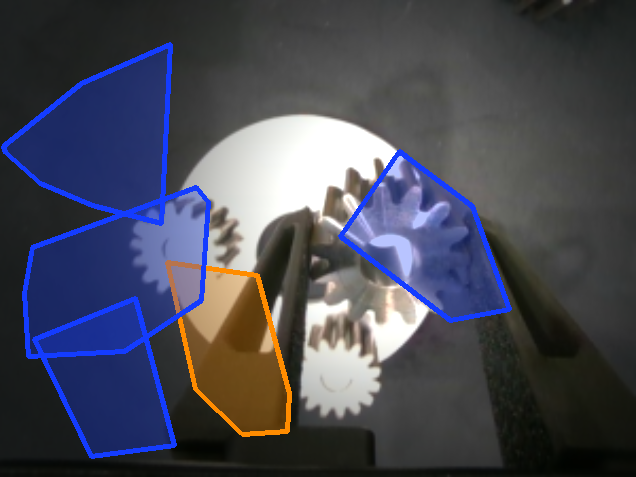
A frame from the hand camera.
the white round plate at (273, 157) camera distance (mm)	206
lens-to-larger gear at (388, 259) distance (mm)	111
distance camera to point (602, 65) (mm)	193
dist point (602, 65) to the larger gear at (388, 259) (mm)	168
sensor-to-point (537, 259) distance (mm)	217
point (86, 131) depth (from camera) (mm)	218
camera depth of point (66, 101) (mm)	216
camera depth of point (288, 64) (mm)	203
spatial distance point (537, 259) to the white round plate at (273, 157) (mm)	145
